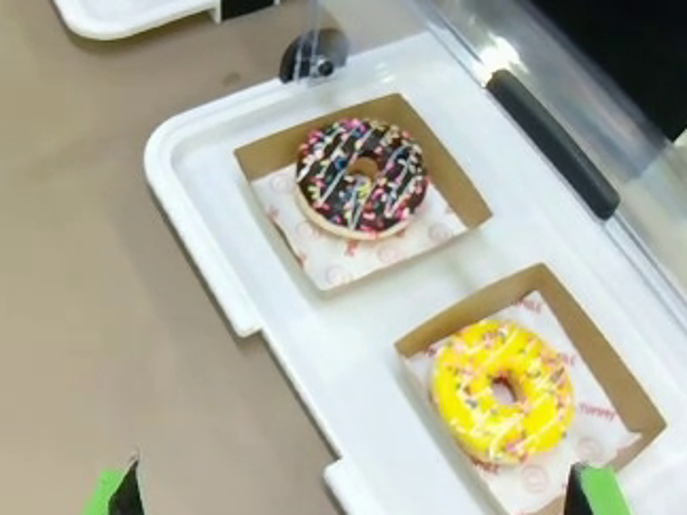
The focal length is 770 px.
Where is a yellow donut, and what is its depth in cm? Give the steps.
Location: (490, 352)
Edge pixels: (471, 325), (535, 454)
Size in the image = √((535 - 471)² + (454 - 325)²) = 144 px
True size ≈ 9.1 cm
Depth = focal length × true size / size in the image = 770 × 9.1 / 144 = 48.7 cm
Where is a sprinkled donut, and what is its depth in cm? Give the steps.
Location: (359, 166)
Edge pixels: (295, 179), (427, 179)
Size in the image = 427 - 295 = 132 px
True size ≈ 9.1 cm
Depth = focal length × true size / size in the image = 770 × 9.1 / 132 = 53.1 cm
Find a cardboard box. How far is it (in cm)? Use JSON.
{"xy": [613, 403], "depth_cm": 49.0}
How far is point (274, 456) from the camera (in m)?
0.460
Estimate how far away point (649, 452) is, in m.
0.474
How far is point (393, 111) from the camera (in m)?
0.574
